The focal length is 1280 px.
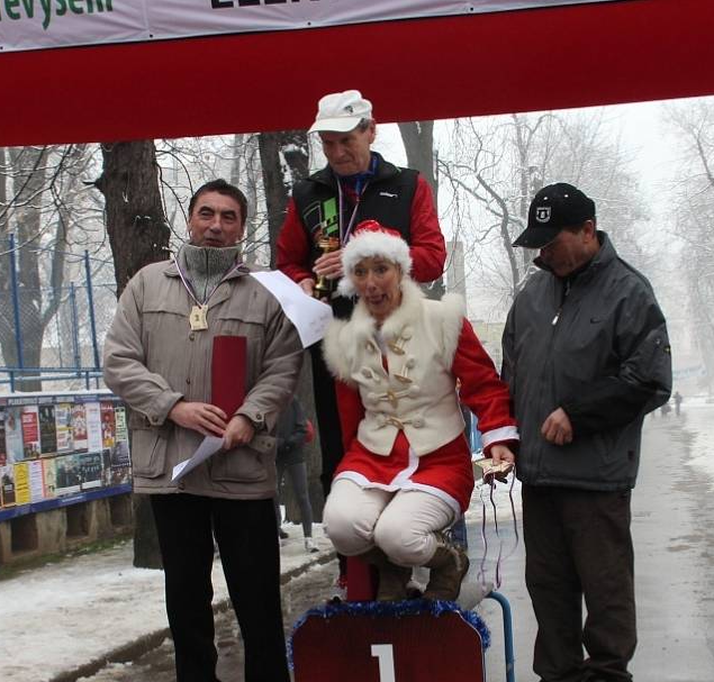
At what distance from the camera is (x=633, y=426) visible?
471cm

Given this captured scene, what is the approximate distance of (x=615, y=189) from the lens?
142 ft

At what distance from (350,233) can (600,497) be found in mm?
1400

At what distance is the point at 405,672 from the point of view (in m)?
4.42

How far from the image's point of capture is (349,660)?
4459 millimetres

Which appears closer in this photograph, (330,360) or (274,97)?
(330,360)

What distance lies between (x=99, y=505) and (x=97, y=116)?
9467 mm

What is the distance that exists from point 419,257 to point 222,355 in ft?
2.79

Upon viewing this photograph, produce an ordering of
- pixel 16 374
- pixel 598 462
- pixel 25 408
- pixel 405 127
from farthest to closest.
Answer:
1. pixel 405 127
2. pixel 16 374
3. pixel 25 408
4. pixel 598 462

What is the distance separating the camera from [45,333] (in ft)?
78.0

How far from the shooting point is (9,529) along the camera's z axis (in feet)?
40.5

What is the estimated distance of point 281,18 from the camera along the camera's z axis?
5.16 m

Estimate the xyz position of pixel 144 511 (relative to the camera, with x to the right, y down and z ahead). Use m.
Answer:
(-1.91, 1.54, 11.43)

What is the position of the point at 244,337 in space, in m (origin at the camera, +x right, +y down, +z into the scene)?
(-0.44, -0.01, 4.97)

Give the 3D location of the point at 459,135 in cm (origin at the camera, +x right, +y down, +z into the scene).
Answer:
(270, -543, 3371)

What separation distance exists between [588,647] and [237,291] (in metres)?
1.90

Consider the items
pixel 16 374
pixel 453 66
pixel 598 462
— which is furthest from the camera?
pixel 16 374

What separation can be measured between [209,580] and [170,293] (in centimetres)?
115

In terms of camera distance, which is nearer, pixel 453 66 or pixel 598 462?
pixel 598 462

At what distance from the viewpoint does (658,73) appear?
217 inches

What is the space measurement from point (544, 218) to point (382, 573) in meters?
1.44

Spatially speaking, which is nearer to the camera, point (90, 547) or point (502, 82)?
point (502, 82)

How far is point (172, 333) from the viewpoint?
16.4 ft
